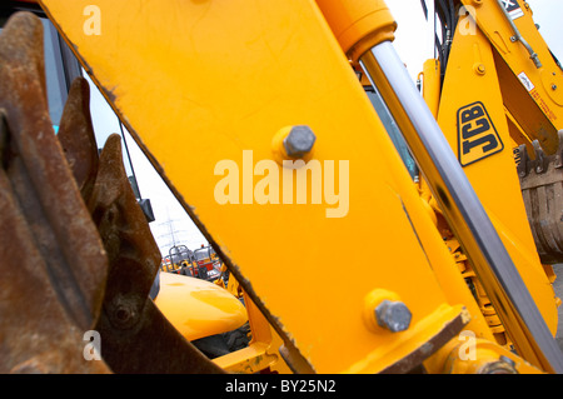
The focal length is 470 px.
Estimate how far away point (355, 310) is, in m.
0.61
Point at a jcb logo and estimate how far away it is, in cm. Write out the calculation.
Pixel: (476, 134)
Edge pixels: (473, 103), (478, 159)
Size in pixels = √((478 - 473)² + (159 - 103)²) = 56 px
Real size ≈ 18.0 cm
Depth = focal length × real size / size in pixels = 470 × 18.0 / 56 = 151.1 cm
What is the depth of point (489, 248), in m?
0.70
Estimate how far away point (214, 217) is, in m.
0.58
